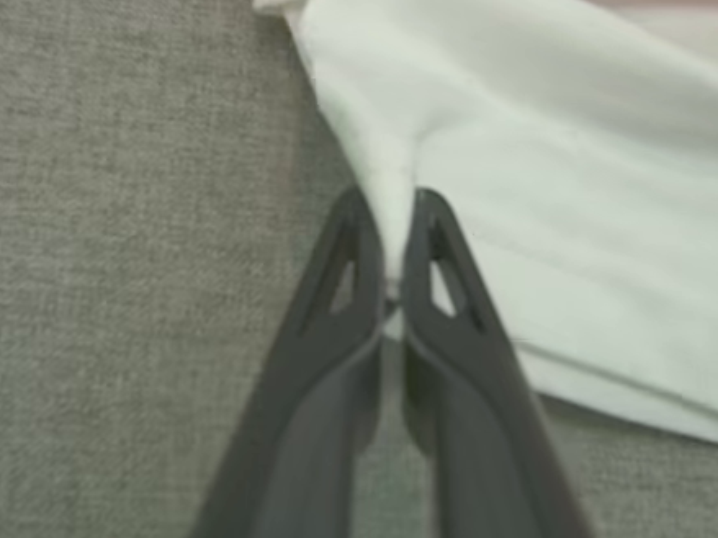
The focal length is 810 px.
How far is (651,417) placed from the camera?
0.467 ft

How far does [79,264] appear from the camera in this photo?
0.126m

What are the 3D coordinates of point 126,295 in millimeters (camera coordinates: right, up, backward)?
(-36, -4, -126)

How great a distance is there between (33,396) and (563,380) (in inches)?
3.34

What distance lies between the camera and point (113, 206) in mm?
129

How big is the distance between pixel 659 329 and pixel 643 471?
2.5cm

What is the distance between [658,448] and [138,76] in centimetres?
11.2

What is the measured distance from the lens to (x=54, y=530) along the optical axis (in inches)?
4.64

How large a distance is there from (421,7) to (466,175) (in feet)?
0.094

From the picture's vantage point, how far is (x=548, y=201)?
136mm

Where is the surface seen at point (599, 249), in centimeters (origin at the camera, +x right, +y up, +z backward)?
(4.3, 0.4, -13.9)

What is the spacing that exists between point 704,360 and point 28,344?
0.113m

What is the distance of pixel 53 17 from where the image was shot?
13.5 centimetres

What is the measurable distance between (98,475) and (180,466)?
0.012 m

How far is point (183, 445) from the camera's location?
12.4cm

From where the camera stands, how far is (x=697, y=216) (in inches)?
5.65

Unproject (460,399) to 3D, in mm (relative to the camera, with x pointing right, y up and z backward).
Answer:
(10, -12, -77)

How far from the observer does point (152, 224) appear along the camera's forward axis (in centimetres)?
13.0
